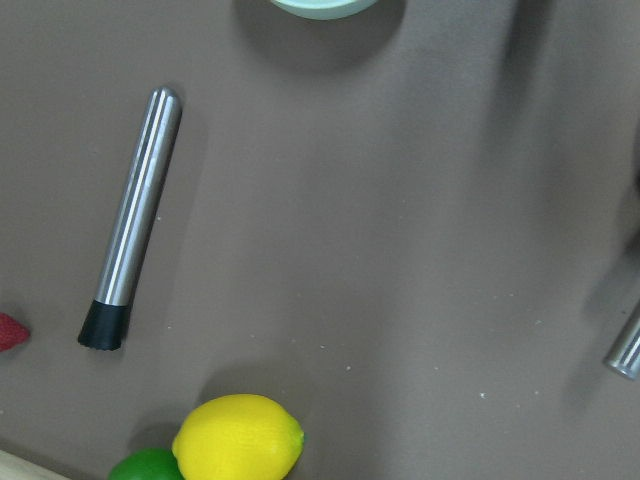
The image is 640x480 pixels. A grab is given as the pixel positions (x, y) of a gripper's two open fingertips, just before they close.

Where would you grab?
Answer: [[114, 211], [165, 224]]

